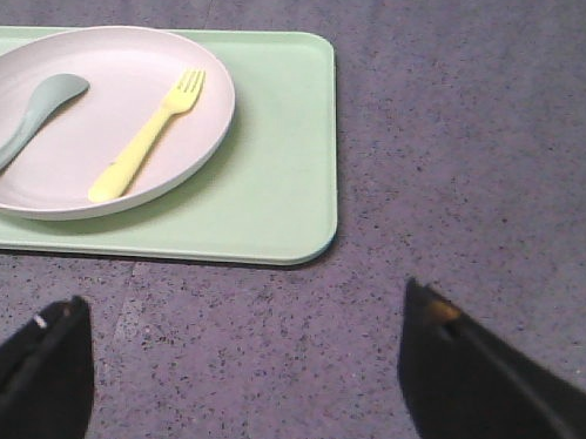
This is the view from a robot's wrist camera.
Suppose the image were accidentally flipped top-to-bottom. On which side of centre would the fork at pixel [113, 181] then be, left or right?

left

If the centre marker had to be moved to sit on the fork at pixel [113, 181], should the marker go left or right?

left

